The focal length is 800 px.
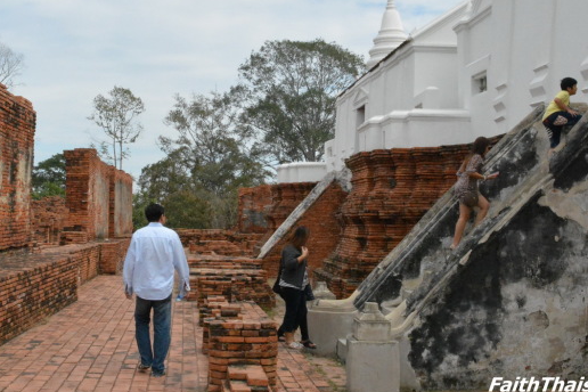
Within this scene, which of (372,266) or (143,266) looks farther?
(372,266)

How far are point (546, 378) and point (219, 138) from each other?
3076 centimetres

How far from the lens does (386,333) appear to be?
6.74 meters

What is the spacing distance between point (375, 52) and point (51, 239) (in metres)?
9.53

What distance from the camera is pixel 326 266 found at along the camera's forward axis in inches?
534

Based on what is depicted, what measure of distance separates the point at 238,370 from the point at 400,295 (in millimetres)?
3373

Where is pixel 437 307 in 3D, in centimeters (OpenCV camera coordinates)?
(117, 91, 692)

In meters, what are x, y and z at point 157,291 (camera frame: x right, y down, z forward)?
(-1.12, 0.78, 6.60)

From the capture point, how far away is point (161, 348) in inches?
266

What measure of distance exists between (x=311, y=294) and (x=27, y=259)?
13.1ft

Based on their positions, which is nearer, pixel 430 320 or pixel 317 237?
pixel 430 320

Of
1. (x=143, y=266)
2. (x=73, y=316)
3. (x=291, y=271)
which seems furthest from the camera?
(x=73, y=316)

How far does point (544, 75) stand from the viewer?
9721mm

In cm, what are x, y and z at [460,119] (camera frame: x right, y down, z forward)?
(252, -119, 1252)

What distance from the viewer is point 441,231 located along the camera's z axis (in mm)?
8898

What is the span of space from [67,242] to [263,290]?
329 inches

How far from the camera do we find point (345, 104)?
70.8ft

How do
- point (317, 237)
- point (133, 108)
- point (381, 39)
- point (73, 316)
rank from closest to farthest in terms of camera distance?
point (73, 316)
point (317, 237)
point (381, 39)
point (133, 108)

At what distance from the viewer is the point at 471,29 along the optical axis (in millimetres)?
13028

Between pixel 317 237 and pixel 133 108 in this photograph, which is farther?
pixel 133 108

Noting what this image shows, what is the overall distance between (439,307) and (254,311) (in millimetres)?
1610

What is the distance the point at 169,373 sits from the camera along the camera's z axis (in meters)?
6.89

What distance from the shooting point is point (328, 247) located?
16.1m
